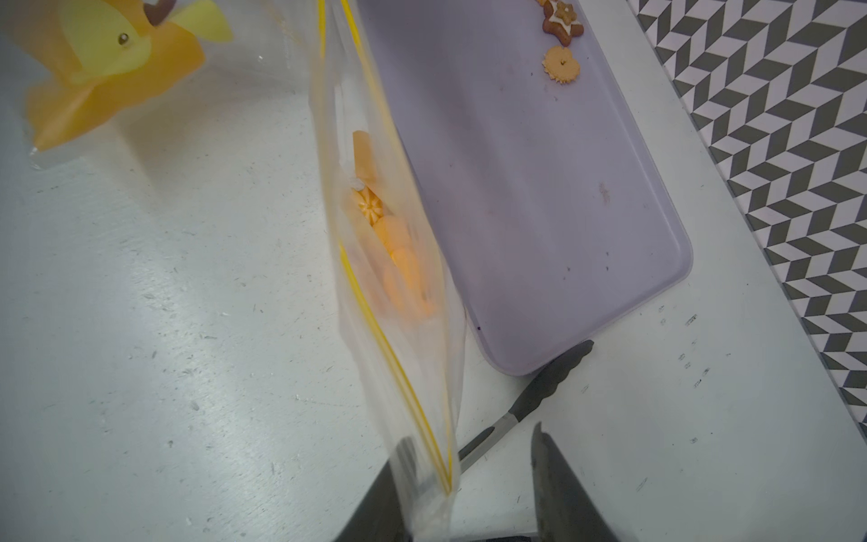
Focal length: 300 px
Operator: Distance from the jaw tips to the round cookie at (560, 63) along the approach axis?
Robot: The approach depth from the fingertips to the round cookie at (560, 63) is about 380 mm.
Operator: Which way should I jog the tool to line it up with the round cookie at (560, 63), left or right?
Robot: With respect to the fingers, the round cookie at (560, 63) is located on the right.
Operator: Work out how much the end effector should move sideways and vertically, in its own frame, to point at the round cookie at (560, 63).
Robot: In gripper coordinates, pointing the fingers straight at the round cookie at (560, 63) calls for a shift of 135 mm right and 142 mm up.
